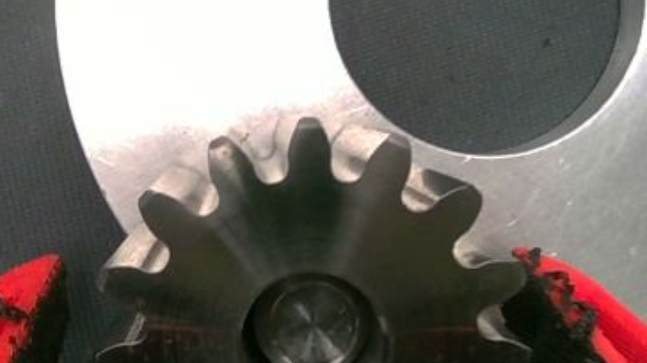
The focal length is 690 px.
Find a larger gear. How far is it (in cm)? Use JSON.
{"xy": [310, 338], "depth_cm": 8.1}
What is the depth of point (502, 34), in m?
0.118
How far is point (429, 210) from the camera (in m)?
0.077
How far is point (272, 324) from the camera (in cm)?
8.1
